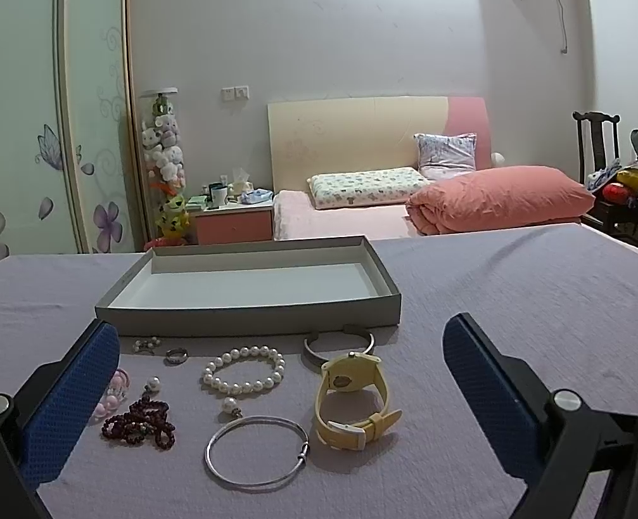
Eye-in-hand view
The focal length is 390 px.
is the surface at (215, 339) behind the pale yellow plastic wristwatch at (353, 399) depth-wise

yes

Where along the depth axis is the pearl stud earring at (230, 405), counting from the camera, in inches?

11.1

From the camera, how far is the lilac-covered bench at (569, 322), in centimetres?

36.4

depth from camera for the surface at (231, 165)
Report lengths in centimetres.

238.6

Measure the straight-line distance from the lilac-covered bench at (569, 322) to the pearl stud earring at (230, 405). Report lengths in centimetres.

35.3

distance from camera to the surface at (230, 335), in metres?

0.392

